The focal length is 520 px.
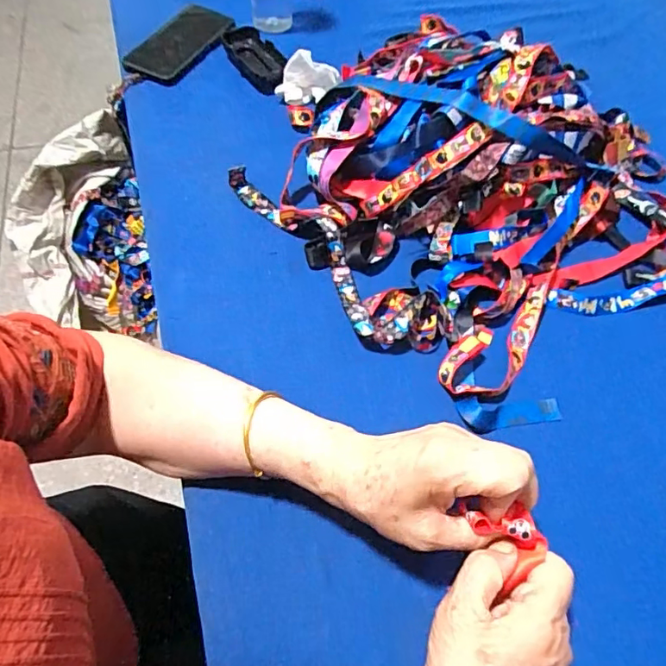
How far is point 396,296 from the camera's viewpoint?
515 millimetres

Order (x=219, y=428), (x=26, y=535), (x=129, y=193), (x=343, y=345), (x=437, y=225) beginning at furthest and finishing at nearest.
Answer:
(x=129, y=193) → (x=437, y=225) → (x=343, y=345) → (x=219, y=428) → (x=26, y=535)

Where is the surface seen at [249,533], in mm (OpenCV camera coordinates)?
(-65, 156, 396)

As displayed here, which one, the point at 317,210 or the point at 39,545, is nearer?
the point at 39,545

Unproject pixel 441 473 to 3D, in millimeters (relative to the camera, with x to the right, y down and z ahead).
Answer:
(65, 85, 310)

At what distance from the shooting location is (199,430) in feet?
1.236

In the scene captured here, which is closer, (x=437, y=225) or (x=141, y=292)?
(x=437, y=225)

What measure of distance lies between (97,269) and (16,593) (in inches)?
39.72

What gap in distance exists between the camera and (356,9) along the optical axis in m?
0.836

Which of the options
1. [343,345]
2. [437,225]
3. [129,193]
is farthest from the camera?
[129,193]

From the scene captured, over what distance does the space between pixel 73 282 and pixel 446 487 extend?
1.098m

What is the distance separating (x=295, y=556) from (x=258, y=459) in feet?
0.278

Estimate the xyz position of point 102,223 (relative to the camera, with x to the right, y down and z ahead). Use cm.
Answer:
(-49.4, -23.2, 111.0)

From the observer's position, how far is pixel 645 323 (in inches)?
20.71

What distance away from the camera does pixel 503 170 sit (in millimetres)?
523

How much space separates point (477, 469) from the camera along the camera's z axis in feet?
1.018

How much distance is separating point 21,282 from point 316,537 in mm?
1063

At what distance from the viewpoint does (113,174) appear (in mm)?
1097

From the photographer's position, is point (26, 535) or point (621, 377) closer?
point (26, 535)

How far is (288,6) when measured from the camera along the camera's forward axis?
796 mm

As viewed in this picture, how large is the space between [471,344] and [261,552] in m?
0.258

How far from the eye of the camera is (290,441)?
36.9 cm

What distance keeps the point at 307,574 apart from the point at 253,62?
2.115ft
